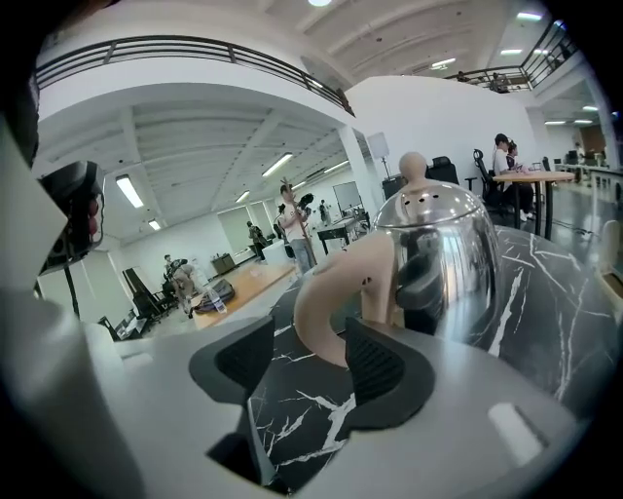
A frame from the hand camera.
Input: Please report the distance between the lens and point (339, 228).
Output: Roughly 2.03 m.
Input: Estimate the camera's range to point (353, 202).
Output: Close to 4.76 m.
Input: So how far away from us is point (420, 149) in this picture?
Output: I'd say 2.31 m.
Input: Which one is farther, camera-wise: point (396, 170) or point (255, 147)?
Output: Looks like point (396, 170).
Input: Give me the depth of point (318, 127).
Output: The depth is 2.63 m.
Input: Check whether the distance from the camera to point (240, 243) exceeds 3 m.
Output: yep
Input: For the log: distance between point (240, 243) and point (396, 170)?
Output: approx 6.14 m
